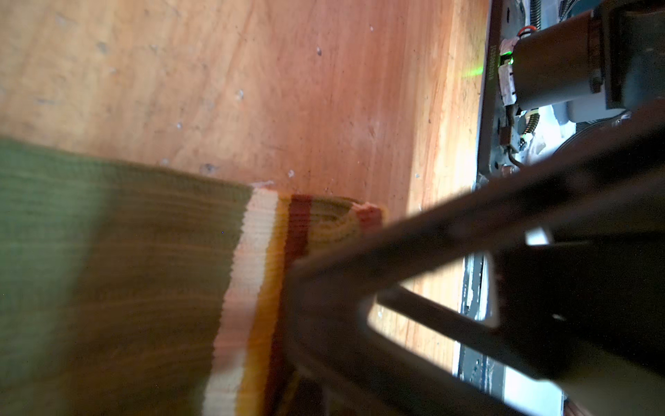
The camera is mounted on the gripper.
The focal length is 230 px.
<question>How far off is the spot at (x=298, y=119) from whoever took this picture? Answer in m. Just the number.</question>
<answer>0.095</answer>
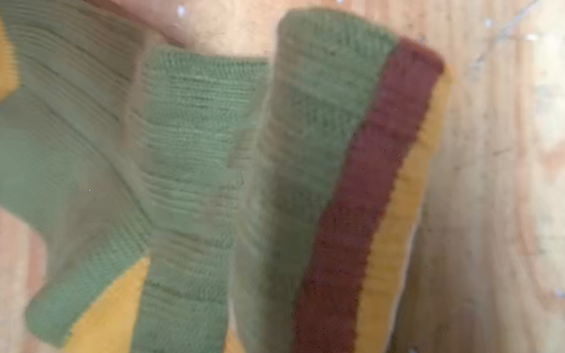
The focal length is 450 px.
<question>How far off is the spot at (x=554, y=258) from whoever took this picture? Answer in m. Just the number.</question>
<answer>0.081</answer>
